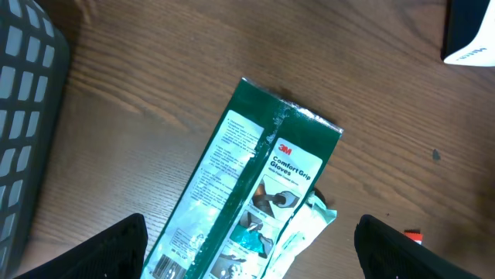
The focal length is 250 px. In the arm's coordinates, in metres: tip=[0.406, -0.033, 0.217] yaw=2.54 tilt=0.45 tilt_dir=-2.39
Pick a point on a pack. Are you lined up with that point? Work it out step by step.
Pack: at (247, 170)
Going straight down, the gripper lands at: (230, 164)
Error right in the image ≈ 0.020 m
Error up in the image ≈ -0.007 m
Image right, in the arm's axes = (cos(yaw), sin(yaw)) = (cos(2.54), sin(2.54)) = (-0.824, 0.566)
Image up, in the arm's axes = (-sin(yaw), cos(yaw)) = (-0.566, -0.824)
Move = error right * image right + error up * image up = 0.020 * (-0.824, 0.566) + (-0.007) * (-0.566, -0.824) = (-0.013, 0.017) m
Goal = tip + move = (0.406, -0.033) + (-0.013, 0.017) = (0.393, -0.016) m
Distance to move = sqrt((-0.013)^2 + 0.017^2) = 0.021 m
Lined up (within 0.02 m)? 0.021 >= 0.02, so no
